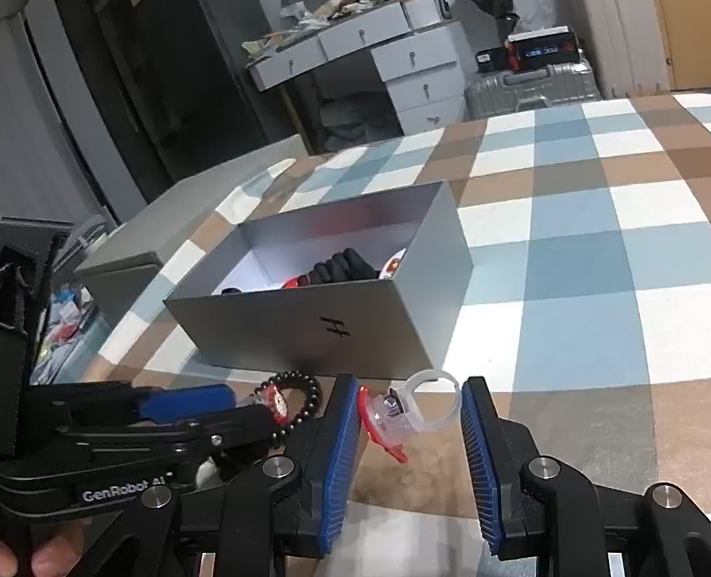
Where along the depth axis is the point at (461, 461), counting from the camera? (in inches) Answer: Approximately 6.2 inches.
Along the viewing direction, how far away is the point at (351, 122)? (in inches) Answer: 76.5 inches.
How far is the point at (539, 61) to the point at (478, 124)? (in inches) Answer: Close to 36.5 inches.
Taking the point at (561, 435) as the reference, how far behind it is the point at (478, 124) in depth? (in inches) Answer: Approximately 14.1 inches.
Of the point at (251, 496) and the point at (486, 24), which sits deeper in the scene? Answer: The point at (486, 24) is deeper.
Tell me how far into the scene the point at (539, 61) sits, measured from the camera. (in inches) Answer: 44.2 inches, roughly.
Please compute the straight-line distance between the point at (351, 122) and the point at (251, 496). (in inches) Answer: Around 81.2 inches.
